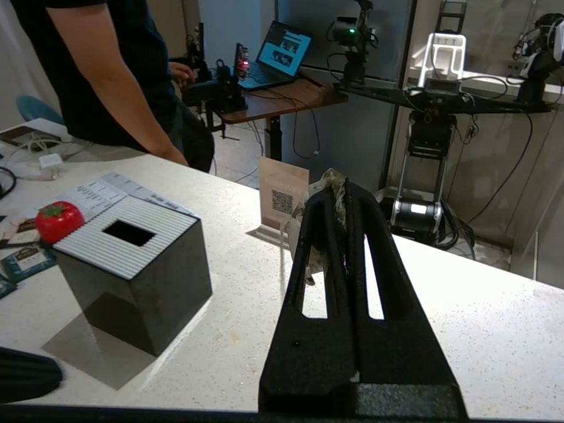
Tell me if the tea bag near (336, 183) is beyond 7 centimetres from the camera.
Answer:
yes
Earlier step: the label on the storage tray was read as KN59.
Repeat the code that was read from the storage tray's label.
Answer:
The storage tray's label was read as KN59.
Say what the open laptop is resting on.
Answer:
A brown table
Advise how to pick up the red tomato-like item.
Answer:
Grip it gently around its sides so that it isn't squashed or sent rolling.
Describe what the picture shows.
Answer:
A black gripper holds a crumpled item over a speckled white counter with a metal box and a red tomato-like object on it, while a person stands near a laptop and robot equipment in the background.
